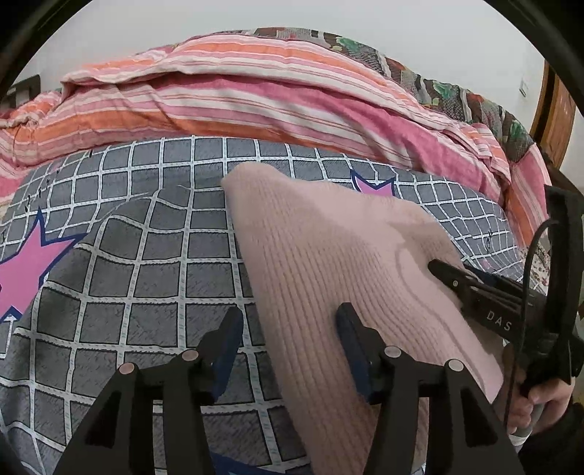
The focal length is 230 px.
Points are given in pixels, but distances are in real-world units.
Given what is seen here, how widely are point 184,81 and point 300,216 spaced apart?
28.8cm

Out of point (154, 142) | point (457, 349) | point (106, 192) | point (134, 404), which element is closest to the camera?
point (134, 404)

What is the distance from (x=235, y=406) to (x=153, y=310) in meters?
0.084

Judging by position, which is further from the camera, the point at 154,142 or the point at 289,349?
the point at 154,142

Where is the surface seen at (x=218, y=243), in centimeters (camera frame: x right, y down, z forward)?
(-6.3, -0.9, 19.5)

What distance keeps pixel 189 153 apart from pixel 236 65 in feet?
0.488

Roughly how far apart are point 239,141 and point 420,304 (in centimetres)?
27.6

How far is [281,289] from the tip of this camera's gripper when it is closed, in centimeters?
1.4

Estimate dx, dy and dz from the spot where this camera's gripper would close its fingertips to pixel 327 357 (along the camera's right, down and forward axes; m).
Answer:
(0.020, 0.017, -0.028)

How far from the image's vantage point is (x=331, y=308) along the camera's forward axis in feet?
0.401

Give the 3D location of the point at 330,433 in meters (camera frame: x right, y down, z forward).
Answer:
(0.019, 0.082, 0.077)

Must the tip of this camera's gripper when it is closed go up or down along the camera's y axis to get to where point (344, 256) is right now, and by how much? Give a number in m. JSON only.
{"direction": "up", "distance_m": 0.033}

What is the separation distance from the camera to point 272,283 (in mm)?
138

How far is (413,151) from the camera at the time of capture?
324 millimetres

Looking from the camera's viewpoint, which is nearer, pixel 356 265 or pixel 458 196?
pixel 356 265

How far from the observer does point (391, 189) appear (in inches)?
12.23

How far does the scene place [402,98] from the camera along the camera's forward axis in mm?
304

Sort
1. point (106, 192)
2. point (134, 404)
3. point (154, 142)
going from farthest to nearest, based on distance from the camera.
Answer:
point (154, 142) > point (106, 192) > point (134, 404)

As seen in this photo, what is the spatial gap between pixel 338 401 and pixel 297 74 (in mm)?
367

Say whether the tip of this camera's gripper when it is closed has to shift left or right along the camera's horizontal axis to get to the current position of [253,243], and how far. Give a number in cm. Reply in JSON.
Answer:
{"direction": "left", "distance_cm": 2.5}

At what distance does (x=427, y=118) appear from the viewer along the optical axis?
1.008 feet

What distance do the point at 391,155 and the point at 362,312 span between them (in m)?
0.326

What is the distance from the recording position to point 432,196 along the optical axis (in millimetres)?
326

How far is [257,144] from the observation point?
27.4 centimetres

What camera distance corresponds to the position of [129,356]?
0.103 m

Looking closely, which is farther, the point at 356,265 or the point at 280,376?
the point at 356,265

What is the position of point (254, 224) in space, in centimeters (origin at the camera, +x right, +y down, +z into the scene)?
(-2.7, -2.2, 17.3)
